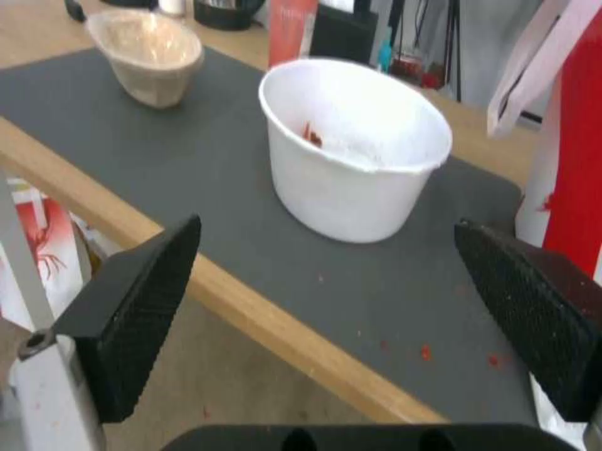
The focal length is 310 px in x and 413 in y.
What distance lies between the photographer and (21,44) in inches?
21.71

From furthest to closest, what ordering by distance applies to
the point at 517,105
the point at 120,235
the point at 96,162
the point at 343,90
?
1. the point at 343,90
2. the point at 96,162
3. the point at 120,235
4. the point at 517,105

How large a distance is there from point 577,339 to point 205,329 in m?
1.081

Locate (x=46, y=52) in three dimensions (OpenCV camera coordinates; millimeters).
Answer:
(-459, -230, 546)

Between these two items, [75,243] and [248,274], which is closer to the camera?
[248,274]

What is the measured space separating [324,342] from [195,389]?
0.808m

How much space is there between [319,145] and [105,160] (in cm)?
29.0

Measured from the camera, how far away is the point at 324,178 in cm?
30.7

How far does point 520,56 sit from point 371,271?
22.9cm

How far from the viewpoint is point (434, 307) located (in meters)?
0.318

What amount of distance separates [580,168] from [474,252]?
19.6 cm

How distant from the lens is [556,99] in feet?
0.881

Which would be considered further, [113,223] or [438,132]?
[438,132]

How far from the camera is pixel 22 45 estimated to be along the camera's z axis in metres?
0.549

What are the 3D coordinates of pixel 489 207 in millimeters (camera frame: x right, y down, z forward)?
(283, -17, 456)

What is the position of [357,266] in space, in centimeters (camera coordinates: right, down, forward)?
(6.2, 3.6, 33.7)

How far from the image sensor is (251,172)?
415mm

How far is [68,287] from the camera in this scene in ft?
3.298

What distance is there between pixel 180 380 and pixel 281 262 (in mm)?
789

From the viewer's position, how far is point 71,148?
384 mm

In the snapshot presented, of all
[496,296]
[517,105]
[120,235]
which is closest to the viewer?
[496,296]

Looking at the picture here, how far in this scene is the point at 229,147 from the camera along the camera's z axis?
44.4 cm

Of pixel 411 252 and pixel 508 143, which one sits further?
pixel 508 143
